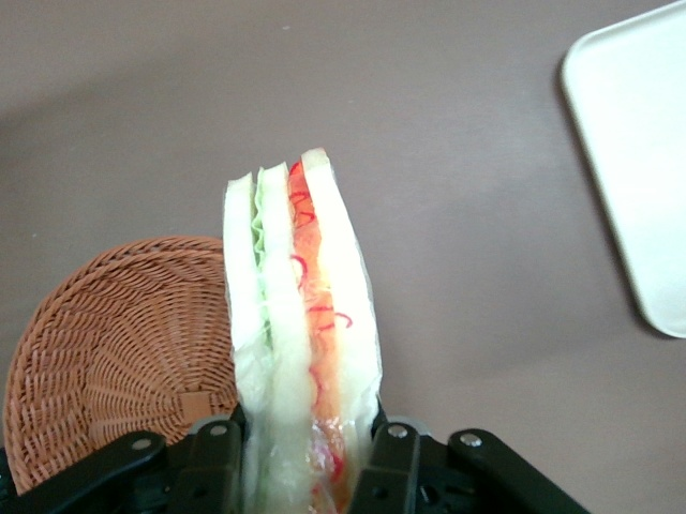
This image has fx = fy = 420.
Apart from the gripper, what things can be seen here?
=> sandwich, basket, white tray
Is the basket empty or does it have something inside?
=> it looks empty
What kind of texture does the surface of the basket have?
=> woven wicker
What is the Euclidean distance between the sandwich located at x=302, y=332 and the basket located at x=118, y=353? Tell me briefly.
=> 29.7 cm
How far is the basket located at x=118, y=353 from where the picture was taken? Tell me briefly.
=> Roughly 36.1 cm from the viewpoint.
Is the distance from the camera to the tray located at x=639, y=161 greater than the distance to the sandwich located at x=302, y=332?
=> Yes
